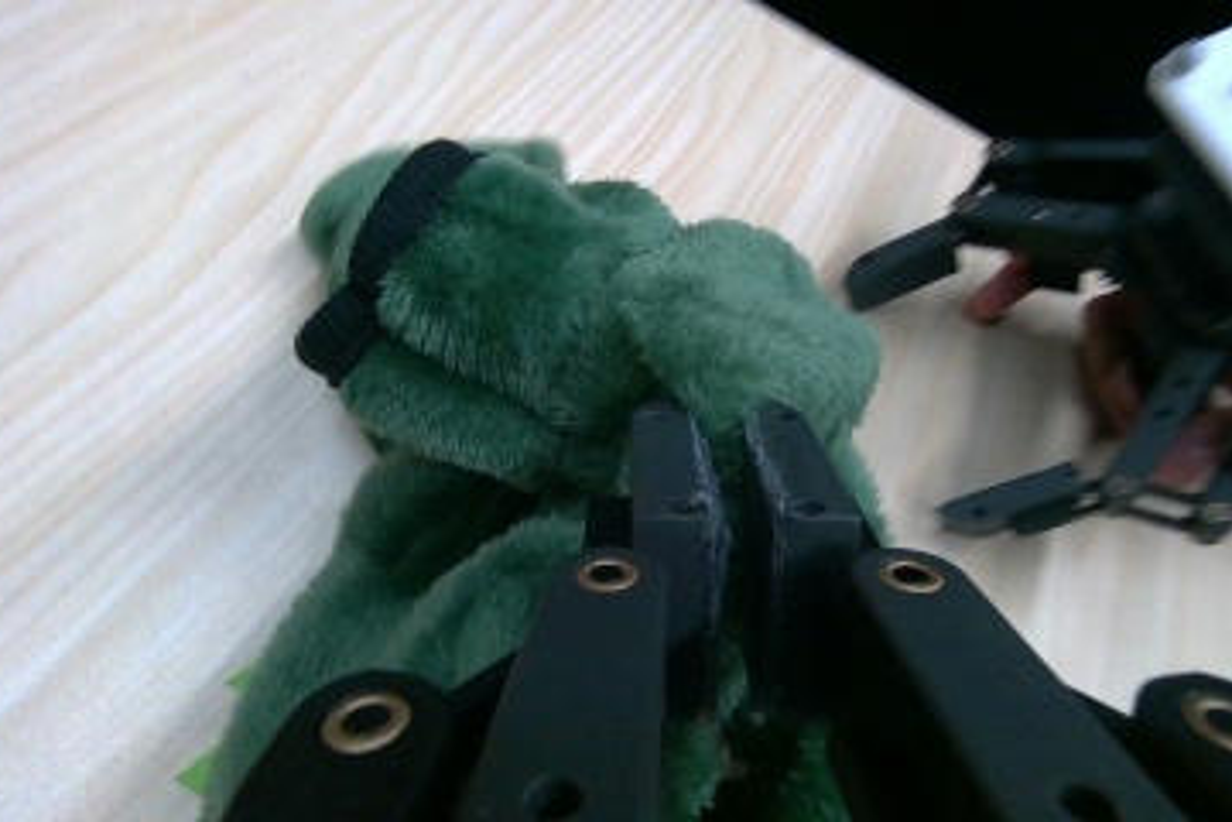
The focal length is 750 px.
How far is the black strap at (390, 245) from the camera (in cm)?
16.0
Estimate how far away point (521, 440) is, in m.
0.149
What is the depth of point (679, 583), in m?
0.081
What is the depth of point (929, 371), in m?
0.269
